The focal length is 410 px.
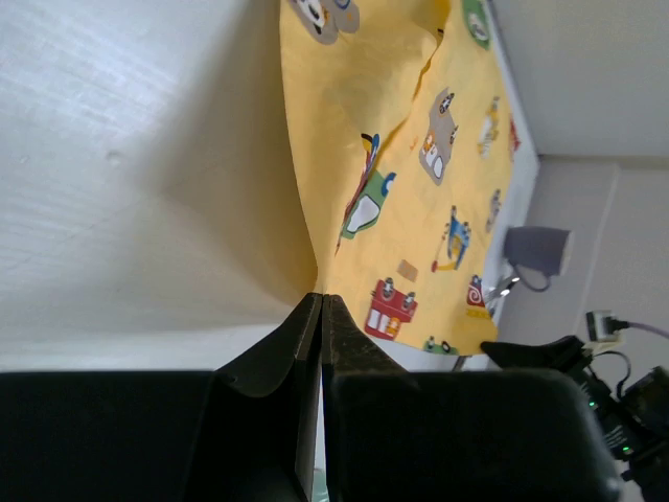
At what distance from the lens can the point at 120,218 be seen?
167 millimetres

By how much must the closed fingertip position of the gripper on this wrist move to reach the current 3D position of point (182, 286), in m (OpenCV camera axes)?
(-0.070, -0.002, 0.049)

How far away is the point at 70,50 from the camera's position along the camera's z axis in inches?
5.51

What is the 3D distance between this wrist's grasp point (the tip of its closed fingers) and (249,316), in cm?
10.4

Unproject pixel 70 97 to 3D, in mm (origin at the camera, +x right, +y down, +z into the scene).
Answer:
(-94, -56, 143)

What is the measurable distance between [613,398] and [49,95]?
61.2cm

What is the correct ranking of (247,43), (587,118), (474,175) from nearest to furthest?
(247,43) → (474,175) → (587,118)

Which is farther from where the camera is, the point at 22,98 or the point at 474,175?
the point at 474,175

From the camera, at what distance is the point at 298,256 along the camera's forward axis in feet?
0.88

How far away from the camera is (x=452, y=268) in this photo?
19.05 inches

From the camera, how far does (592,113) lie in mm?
685

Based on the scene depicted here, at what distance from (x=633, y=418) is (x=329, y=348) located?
0.56 meters

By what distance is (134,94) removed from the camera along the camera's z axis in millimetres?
160

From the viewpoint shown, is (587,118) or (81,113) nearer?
(81,113)

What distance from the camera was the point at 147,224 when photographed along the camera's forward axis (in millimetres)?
177

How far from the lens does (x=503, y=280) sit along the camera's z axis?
0.79 meters

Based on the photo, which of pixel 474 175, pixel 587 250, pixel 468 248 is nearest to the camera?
pixel 474 175

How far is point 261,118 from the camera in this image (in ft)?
0.71

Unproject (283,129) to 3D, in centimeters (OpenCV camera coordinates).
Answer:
(-3.0, -7.2, 23.2)

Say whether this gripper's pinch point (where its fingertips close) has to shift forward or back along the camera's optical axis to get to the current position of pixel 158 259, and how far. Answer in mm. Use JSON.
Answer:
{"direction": "forward", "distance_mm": 35}

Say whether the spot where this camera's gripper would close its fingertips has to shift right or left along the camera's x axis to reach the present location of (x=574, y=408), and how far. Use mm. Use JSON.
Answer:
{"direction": "right", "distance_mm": 25}

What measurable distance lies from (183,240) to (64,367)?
0.233 ft

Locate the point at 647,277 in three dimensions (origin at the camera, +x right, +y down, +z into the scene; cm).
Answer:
(61.0, 4.1, 79.5)

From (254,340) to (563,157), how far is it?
0.91 metres

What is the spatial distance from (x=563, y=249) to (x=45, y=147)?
0.73 m
